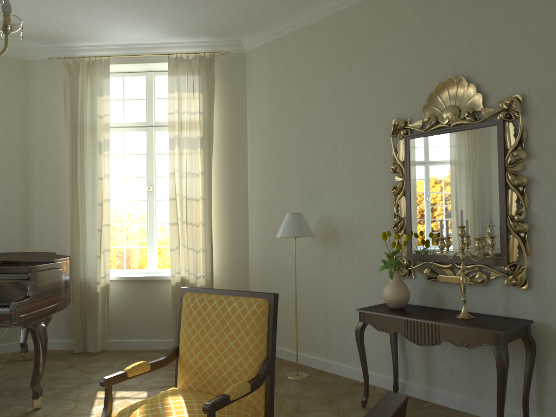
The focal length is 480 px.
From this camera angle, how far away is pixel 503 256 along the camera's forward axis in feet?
11.2

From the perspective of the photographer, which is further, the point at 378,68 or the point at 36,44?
the point at 36,44

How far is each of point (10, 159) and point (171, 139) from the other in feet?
6.41

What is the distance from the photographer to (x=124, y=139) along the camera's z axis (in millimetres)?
6078

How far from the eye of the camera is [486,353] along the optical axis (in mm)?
3562

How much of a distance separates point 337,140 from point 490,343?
2341 millimetres

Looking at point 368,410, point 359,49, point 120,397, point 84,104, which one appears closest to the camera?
point 368,410

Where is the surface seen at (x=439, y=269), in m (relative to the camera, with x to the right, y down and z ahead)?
(1.29, 0.49, 3.85)

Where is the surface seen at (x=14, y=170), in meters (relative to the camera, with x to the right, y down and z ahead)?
(-3.13, -0.46, 5.73)

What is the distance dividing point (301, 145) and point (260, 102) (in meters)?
0.87

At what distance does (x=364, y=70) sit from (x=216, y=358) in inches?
117

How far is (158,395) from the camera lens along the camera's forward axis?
99.2 inches

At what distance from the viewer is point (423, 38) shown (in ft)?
13.0

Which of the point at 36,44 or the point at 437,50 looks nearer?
the point at 437,50

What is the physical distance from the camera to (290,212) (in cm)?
513

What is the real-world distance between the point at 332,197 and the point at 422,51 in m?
1.54

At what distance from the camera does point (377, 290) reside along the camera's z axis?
4289mm

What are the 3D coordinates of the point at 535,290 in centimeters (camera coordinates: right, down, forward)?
(177, 57, 331)

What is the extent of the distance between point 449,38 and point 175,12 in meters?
2.69

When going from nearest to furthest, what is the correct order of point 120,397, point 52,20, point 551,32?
point 551,32 → point 120,397 → point 52,20

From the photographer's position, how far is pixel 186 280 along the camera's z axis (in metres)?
5.57

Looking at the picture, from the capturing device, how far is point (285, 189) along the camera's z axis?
5190mm

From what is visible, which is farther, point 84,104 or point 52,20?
point 84,104
